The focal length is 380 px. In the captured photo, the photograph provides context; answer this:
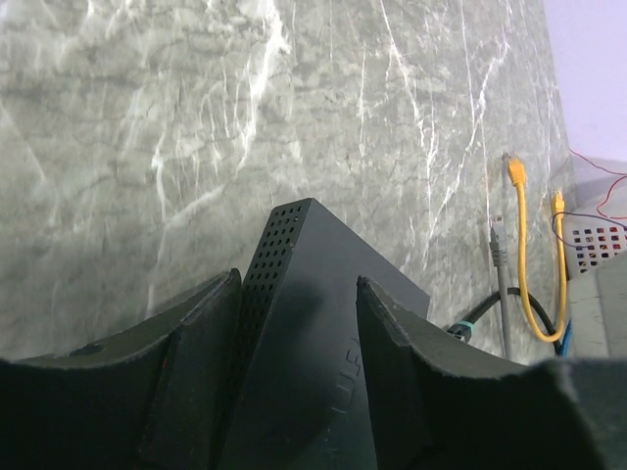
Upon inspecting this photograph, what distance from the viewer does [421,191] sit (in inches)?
10.56

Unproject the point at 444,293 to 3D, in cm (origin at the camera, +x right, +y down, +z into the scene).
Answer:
(9.4, 4.0, 27.3)

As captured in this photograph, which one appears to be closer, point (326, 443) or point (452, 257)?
point (326, 443)

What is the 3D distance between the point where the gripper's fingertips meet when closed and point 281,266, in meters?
0.009

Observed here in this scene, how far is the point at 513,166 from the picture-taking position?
1.244 feet

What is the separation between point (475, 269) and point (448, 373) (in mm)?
286

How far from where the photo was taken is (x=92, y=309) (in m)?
0.118

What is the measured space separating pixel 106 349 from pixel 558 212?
1.859ft

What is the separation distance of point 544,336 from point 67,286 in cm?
43.4

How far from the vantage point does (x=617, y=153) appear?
62.0 centimetres

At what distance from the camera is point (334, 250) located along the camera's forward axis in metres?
0.168

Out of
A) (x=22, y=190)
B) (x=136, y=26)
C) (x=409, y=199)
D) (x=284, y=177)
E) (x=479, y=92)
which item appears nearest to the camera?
(x=22, y=190)

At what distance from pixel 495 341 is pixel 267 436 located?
0.257m

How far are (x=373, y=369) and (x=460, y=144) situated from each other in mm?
267

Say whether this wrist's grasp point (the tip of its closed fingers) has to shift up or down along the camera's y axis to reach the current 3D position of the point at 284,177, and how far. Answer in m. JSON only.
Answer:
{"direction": "up", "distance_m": 0.046}

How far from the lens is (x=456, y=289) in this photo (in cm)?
28.6

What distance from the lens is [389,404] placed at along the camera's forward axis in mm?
89

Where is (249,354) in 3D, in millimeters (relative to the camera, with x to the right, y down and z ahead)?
(-22, 42, 137)

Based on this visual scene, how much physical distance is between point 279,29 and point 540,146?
447 millimetres

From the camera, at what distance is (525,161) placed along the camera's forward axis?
449mm

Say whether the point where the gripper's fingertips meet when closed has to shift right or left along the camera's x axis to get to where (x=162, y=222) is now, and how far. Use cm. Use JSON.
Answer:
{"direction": "left", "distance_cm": 4.8}

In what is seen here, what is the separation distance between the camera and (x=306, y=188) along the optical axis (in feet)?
0.621

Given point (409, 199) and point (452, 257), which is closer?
point (409, 199)

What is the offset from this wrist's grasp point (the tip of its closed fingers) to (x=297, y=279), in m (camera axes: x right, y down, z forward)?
(0.000, -0.001, 0.004)

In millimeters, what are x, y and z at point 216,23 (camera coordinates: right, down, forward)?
(-41, -92, 163)

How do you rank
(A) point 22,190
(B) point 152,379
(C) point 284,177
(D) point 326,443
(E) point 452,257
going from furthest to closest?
(E) point 452,257
(C) point 284,177
(D) point 326,443
(A) point 22,190
(B) point 152,379
